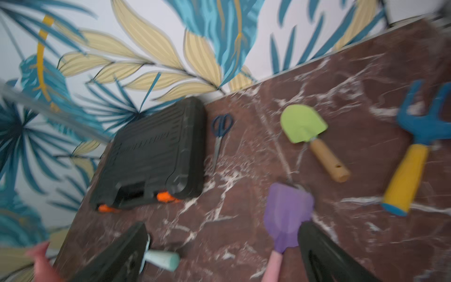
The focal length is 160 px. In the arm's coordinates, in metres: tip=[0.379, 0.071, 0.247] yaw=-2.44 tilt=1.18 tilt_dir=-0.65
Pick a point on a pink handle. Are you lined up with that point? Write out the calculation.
Pink handle: pixel (273, 268)
Going straight down, the gripper lands at: (288, 256)
Offset right in the image ~ -0.024 m
Offset up in the image ~ -0.015 m
Image right, in the arm's axes = (cos(yaw), sin(yaw)) = (cos(-2.44), sin(-2.44)) = (-0.764, -0.645)
Image up, in the arm's axes = (-sin(yaw), cos(yaw)) = (0.645, -0.764)
Move = offset right * image right + offset up * image up = -0.024 * (-0.764, -0.645) + (-0.015) * (0.645, -0.764) = (0.009, 0.027) m
New position = tip + move = (0.379, 0.071) + (0.009, 0.027) = (0.388, 0.098) m
Distance to move = sqrt(0.009**2 + 0.027**2) = 0.028 m
Lined up (within 0.02 m)? 0.028 >= 0.02, so no
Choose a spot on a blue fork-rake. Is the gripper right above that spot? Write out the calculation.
Blue fork-rake: pixel (406, 188)
Going straight down, the gripper lands at: (288, 256)
Offset right in the image ~ 0.175 m
Offset up in the image ~ 0.067 m
Image right, in the arm's axes = (cos(yaw), sin(yaw)) = (cos(-2.44), sin(-2.44)) = (-0.764, -0.645)
Image up, in the arm's axes = (-sin(yaw), cos(yaw)) = (0.645, -0.764)
Move = offset right * image right + offset up * image up = 0.175 * (-0.764, -0.645) + 0.067 * (0.645, -0.764) = (-0.090, -0.164) m
New position = tip + move = (0.379, 0.071) + (-0.090, -0.164) = (0.289, -0.093) m
Distance to move = sqrt((-0.090)**2 + (-0.164)**2) = 0.187 m
Lined up (within 0.02 m)? 0.187 >= 0.02, so no
